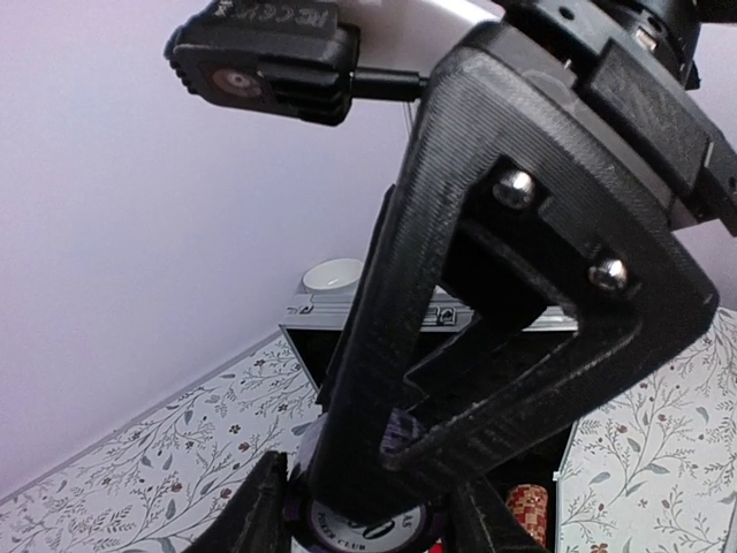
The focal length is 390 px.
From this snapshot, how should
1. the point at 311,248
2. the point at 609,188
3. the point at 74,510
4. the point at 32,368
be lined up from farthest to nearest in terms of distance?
the point at 311,248
the point at 32,368
the point at 74,510
the point at 609,188

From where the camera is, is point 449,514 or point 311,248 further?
point 311,248

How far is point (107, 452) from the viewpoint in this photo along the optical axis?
465mm

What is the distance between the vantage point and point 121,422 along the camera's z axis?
1.756ft

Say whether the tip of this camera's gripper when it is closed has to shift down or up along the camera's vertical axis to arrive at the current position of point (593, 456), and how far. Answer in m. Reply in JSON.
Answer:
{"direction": "down", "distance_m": 0.146}

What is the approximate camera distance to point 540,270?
2.44 inches

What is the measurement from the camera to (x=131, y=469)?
43.3cm

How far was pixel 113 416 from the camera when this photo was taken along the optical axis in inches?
20.74

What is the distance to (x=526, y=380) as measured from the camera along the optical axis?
0.201 feet

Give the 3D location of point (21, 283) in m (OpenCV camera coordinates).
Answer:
(-0.482, 0.018, 0.405)

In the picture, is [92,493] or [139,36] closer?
[92,493]

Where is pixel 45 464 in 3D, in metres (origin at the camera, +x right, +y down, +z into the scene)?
(-0.524, 0.317, 0.441)

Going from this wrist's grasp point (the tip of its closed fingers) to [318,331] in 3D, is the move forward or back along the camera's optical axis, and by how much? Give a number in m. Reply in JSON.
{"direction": "forward", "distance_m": 0.158}

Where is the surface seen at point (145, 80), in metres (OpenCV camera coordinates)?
(-0.325, -0.283, 0.473)

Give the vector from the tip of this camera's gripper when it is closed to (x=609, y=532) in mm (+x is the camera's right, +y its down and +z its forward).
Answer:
(225, 189, 164)

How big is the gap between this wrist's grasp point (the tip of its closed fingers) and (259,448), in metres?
0.421

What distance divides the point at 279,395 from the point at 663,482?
0.501m

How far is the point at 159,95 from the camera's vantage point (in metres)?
0.494

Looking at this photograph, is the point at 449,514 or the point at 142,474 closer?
the point at 449,514

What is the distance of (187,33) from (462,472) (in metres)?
0.116

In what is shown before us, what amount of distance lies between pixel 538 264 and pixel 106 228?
0.589 metres

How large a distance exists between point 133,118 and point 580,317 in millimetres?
606

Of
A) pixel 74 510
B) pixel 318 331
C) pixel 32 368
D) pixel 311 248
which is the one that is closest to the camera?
pixel 318 331

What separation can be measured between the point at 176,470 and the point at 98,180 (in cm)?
41.4

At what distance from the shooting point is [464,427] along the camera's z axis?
0.201ft

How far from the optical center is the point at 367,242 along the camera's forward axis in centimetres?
84.1

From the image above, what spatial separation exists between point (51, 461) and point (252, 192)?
1.913 ft
